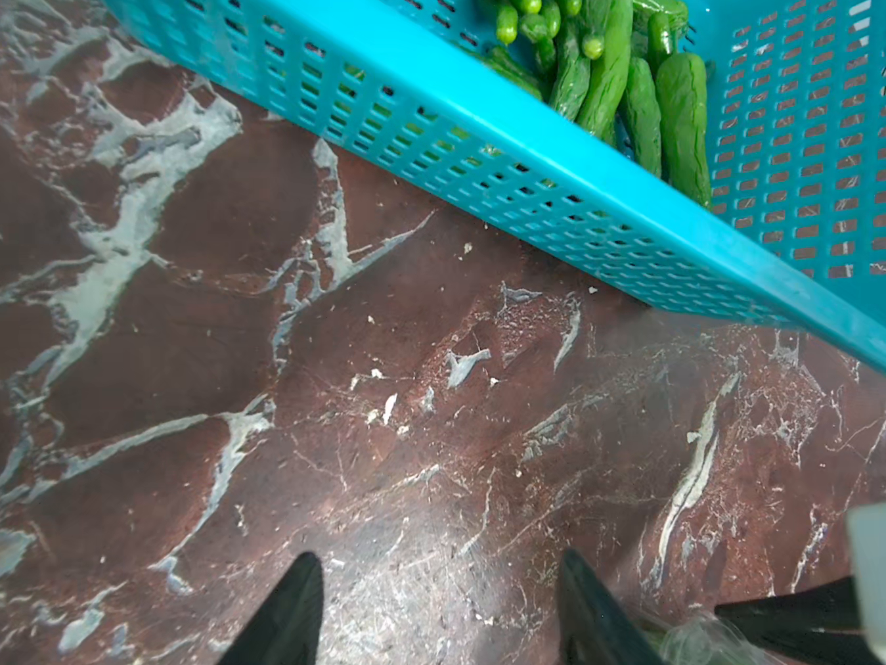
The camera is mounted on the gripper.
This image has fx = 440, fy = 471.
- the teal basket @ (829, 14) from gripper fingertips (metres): 0.311
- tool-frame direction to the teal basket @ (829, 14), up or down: up
